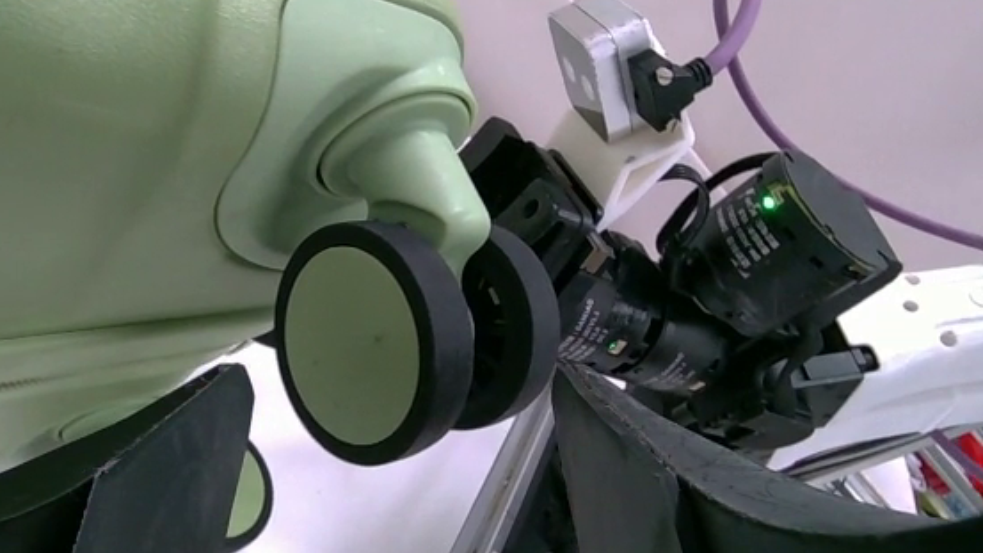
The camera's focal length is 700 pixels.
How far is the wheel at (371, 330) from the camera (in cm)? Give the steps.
Actual size ~ 5.2 cm
Edge pixels: (340, 224), (409, 456)
Apparent size = sqrt((409 - 340)**2 + (456 - 224)**2) = 242 px
Depth = focal length * actual size / apparent size = 700 * 5.2 / 242 = 15.0 cm
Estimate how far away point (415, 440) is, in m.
0.145
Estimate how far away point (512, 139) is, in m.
0.274
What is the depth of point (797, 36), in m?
0.572
